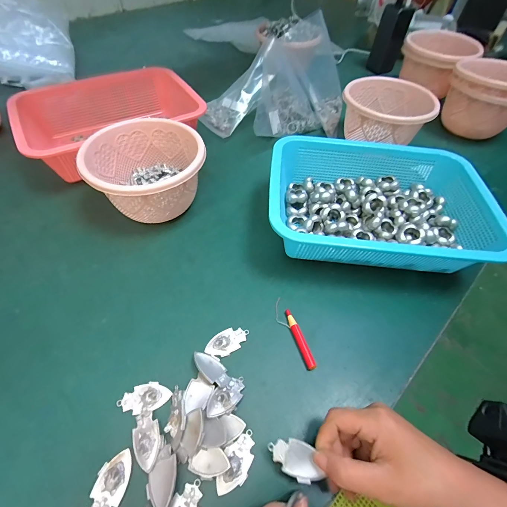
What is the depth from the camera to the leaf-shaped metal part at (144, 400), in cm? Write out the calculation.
Edge pixels: (117, 406), (171, 390)
Actual size across the line of sight ≈ 5.2 cm
Size in pixels = √((171 − 117)² + (406 − 390)²) = 56 px
Focal length ≈ 280 px
Depth = focal length × actual size / size in pixels = 280 × 5.2 / 56 = 26.0 cm
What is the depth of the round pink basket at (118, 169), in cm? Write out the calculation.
Edge pixels: (76, 160), (205, 160)
Actual size across the line of sight ≈ 17.6 cm
Size in pixels = 205 − 76 = 129 px
Depth = focal length × actual size / size in pixels = 280 × 17.6 / 129 = 38.2 cm
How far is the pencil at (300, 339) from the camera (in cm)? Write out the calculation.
Edge pixels: (287, 309), (313, 369)
Actual size across the line of sight ≈ 7.0 cm
Size in pixels = √((313 − 287)² + (369 − 309)²) = 65 px
Depth = focal length × actual size / size in pixels = 280 × 7.0 / 65 = 30.2 cm
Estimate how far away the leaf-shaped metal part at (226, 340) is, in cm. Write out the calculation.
Edge pixels: (208, 354), (246, 329)
Actual size across the line of sight ≈ 4.7 cm
Size in pixels = √((246 − 208)² + (354 − 329)²) = 45 px
Depth = focal length × actual size / size in pixels = 280 × 4.7 / 45 = 29.2 cm
